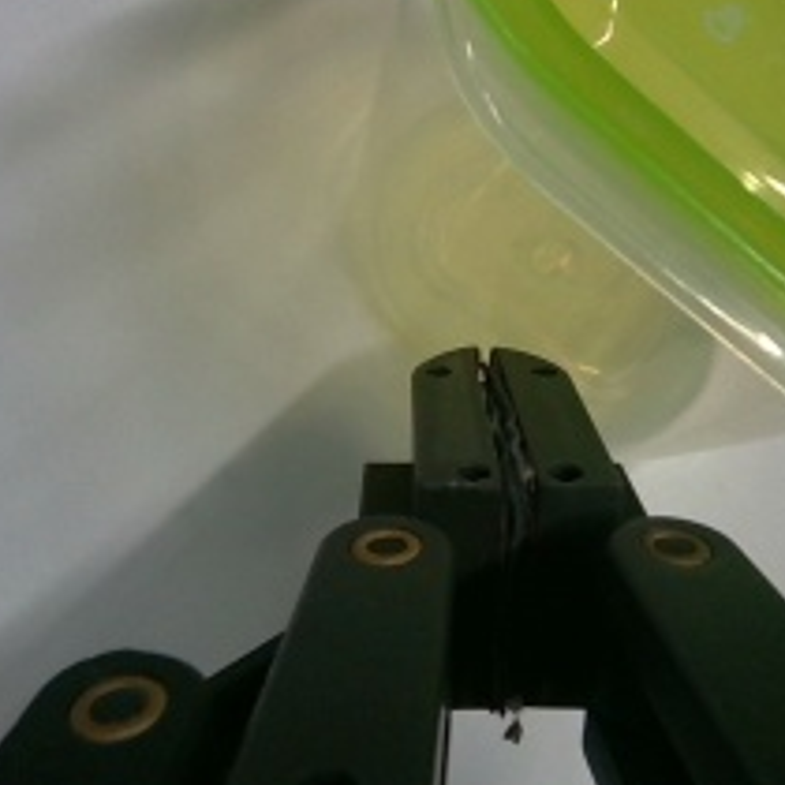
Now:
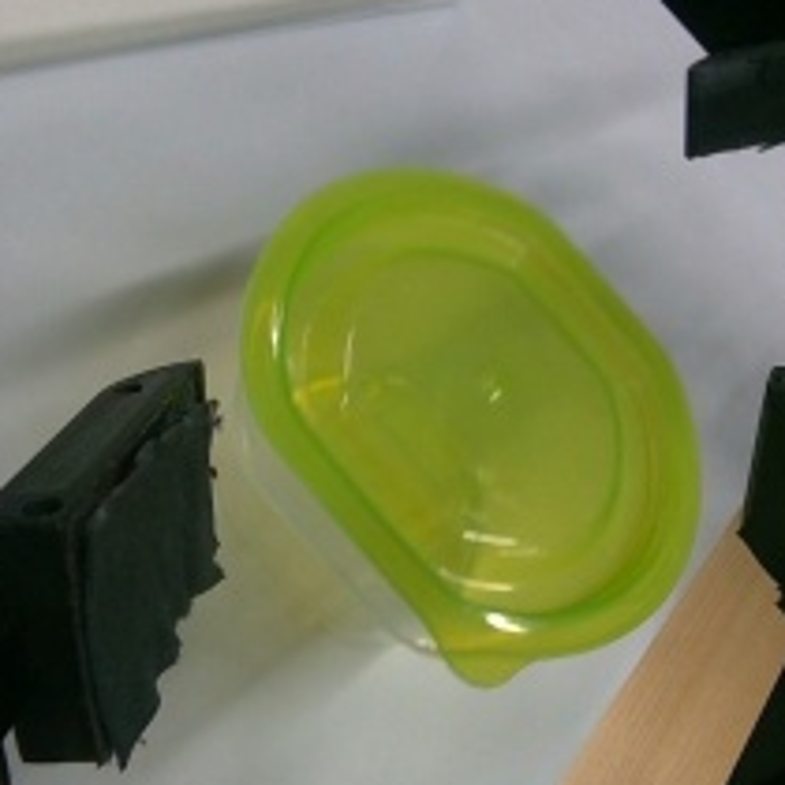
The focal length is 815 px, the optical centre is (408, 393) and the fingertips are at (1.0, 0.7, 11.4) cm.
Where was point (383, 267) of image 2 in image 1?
out of view
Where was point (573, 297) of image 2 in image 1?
out of view
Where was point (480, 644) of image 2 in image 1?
out of view
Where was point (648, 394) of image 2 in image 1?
out of view
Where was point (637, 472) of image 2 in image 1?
out of view
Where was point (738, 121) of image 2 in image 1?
out of view
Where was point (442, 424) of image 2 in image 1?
[776, 51]
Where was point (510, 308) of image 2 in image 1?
out of view
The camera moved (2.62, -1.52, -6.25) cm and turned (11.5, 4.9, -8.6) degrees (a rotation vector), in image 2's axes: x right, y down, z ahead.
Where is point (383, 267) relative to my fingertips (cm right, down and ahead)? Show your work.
Same point in image 1: out of view, so can't triangulate
Estimated depth ≈ 16.5 cm
Right of the camera = (x - centre x) · depth / focal length = (383 - 408) · 16.5 / 815 = -0.5 cm
Down from the camera = (y - centre y) · depth / focal length = (267 - 393) · 16.5 / 815 = -2.6 cm
Offset = (right, down, depth) - fingertips = (-0.5, -2.6, 16.5) - (1.0, 0.7, 11.4) = (-1.5, -3.3, 5.1) cm
Between the fingers? no
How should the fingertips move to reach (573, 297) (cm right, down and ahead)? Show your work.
Same point in image 1: out of view, so can't triangulate
Estimated depth ≈ 18.8 cm
Right of the camera = (x - centre x) · depth / focal length = (573 - 408) · 18.8 / 815 = 3.8 cm
Down from the camera = (y - centre y) · depth / focal length = (297 - 393) · 18.8 / 815 = -2.2 cm
Offset = (right, down, depth) - fingertips = (3.8, -2.2, 18.8) - (1.0, 0.7, 11.4) = (2.8, -2.9, 7.4) cm
Between the fingers? no
